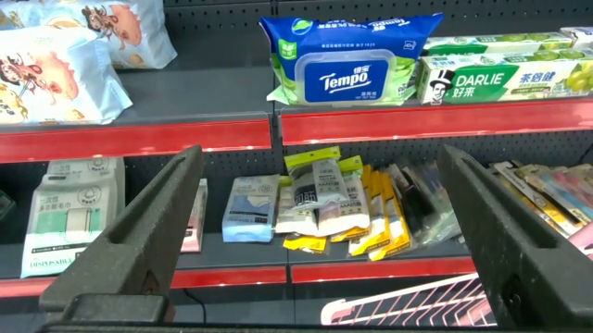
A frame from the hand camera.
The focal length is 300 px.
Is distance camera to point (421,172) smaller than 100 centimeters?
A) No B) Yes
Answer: B)
